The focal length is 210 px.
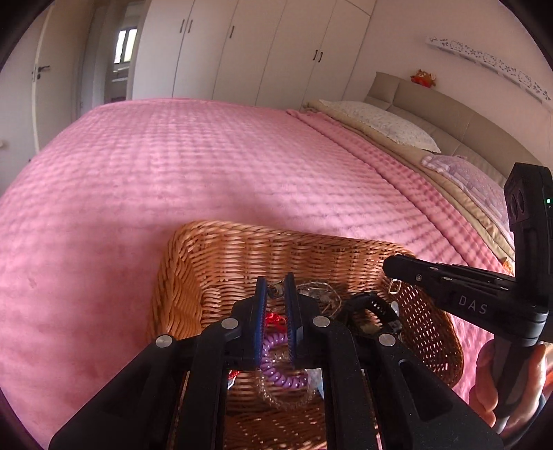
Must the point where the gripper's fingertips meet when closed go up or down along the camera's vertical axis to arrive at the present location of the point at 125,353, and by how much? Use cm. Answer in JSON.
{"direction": "down", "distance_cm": 6.8}

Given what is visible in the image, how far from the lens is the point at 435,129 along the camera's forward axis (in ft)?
3.309

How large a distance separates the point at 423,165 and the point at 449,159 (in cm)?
13.6

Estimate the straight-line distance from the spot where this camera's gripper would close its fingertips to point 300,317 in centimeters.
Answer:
4.8

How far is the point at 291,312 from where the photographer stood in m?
0.087

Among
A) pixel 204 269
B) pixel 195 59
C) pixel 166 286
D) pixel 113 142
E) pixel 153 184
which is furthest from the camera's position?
pixel 195 59

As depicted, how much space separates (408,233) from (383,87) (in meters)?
1.553

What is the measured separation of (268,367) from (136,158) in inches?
16.48

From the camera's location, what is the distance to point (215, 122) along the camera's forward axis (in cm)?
62.4

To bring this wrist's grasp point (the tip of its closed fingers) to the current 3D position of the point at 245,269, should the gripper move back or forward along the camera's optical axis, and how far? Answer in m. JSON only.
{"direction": "forward", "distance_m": 0.073}

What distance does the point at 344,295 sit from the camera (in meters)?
0.226

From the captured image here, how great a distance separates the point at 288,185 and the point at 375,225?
0.190 meters

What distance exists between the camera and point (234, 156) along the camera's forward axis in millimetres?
439

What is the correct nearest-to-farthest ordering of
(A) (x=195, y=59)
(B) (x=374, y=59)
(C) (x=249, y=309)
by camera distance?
(C) (x=249, y=309) → (A) (x=195, y=59) → (B) (x=374, y=59)

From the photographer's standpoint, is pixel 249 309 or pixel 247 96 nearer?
pixel 249 309

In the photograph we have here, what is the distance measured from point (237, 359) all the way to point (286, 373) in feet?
0.299

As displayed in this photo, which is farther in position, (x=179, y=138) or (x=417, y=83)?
(x=417, y=83)

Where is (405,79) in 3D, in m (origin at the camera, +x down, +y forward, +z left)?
(-1.285, 1.241, -1.112)

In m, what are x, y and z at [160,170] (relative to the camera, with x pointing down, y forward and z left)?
(-0.102, 0.325, 0.204)

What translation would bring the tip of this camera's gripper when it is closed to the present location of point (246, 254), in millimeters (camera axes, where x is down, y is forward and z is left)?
(-11, 67, 28)

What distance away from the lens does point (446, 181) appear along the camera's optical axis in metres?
0.617

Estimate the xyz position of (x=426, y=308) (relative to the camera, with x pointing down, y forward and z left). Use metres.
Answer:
(0.094, 0.193, -0.178)

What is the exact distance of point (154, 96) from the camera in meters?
1.272

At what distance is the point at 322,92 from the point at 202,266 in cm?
226.3

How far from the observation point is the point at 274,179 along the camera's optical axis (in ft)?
1.329

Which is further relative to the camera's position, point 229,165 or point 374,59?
point 374,59

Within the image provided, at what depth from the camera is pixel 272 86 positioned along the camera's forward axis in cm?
163.4
